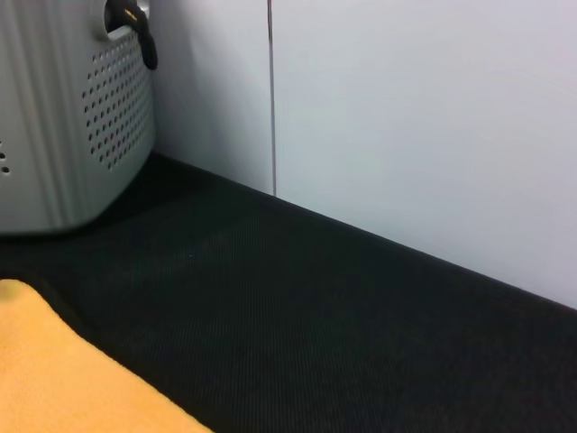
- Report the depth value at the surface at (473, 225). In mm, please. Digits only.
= 410
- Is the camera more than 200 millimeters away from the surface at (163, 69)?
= yes
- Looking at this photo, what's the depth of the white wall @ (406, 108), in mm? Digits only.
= 410
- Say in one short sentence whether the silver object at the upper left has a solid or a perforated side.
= Its side is perforated with many small holes.
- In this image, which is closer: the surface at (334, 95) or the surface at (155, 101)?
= surface at (334, 95)
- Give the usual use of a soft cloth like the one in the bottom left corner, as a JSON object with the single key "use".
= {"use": "wiping or drying things"}
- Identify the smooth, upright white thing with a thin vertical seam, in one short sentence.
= It is a white panelled wall or partition.
